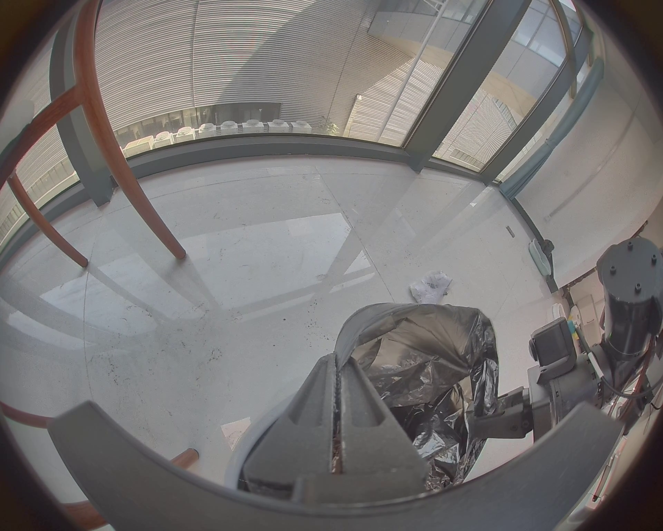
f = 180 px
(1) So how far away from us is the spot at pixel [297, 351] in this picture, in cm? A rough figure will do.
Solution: About 34cm.
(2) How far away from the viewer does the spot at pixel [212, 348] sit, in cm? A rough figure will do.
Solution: About 29cm.
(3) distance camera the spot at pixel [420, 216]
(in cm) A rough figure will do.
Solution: About 70cm.
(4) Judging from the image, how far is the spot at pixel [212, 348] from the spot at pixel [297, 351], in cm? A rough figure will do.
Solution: About 17cm.
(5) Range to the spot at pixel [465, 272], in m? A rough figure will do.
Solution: About 0.62m.
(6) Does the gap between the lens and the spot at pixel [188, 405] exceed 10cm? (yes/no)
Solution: Yes.
